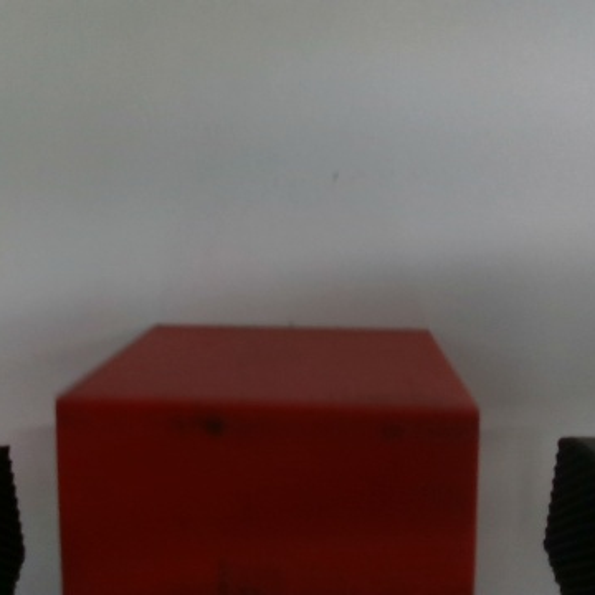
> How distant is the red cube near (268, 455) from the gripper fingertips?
2.7 cm
